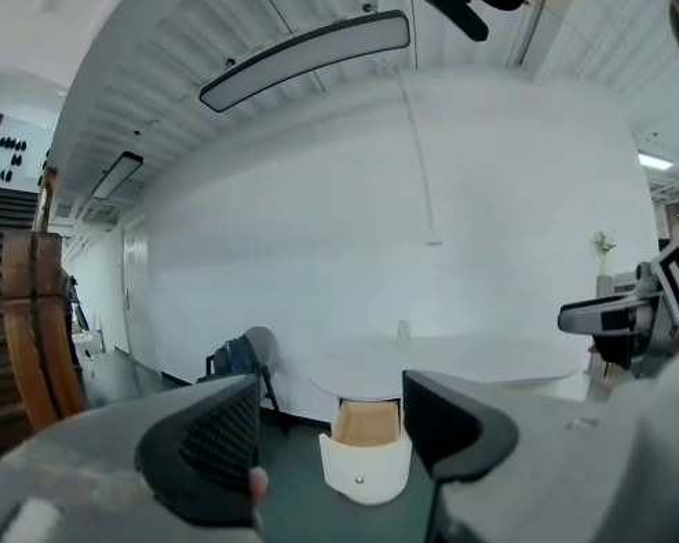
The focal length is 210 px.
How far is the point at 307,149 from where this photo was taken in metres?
1.33

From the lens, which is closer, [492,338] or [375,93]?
[492,338]

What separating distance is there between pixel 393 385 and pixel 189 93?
2189 mm

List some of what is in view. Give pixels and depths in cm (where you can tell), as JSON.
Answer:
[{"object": "drawer", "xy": [367, 467]}, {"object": "chair", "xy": [240, 359], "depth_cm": 133.4}]

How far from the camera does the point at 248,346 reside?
1.40 m

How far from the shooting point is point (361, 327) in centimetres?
123.9

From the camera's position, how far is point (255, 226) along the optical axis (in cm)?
146.1

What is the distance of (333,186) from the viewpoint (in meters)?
1.28

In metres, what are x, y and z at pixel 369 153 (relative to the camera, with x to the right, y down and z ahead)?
(0.201, -0.753, 1.211)

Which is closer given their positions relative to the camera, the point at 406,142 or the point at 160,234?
the point at 406,142

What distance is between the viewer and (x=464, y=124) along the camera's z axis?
1.03 meters

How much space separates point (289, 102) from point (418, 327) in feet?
6.31

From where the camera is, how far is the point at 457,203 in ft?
3.52

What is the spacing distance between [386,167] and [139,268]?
310.2 centimetres

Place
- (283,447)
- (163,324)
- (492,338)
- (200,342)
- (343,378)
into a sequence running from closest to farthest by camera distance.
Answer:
(343,378)
(492,338)
(283,447)
(200,342)
(163,324)

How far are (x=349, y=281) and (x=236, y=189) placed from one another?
1207mm

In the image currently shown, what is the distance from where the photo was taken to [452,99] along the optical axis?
1037 mm

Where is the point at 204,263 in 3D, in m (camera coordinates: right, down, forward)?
(-1.202, -0.063, 1.634)
